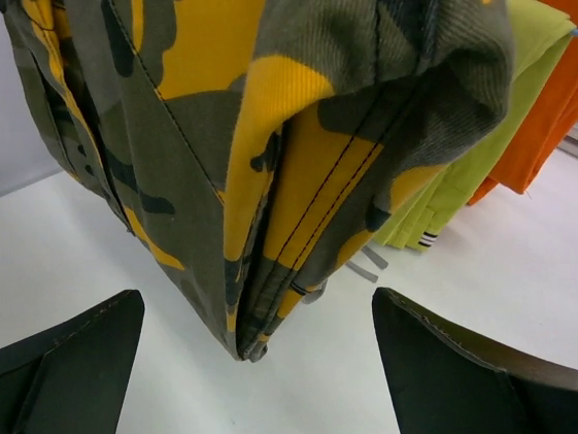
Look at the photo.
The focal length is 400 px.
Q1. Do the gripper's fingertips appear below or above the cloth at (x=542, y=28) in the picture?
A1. below

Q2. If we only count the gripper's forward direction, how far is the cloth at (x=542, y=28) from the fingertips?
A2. about 21.2 centimetres

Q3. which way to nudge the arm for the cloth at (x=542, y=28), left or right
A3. right

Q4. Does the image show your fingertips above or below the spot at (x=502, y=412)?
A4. above

